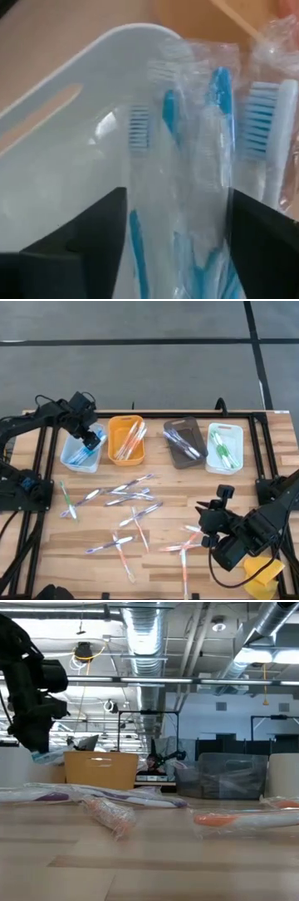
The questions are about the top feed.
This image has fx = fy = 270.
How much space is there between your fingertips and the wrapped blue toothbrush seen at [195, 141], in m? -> 0.027 meters
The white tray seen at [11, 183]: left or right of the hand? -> Left
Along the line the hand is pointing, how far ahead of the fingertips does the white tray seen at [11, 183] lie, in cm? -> 5.3 centimeters
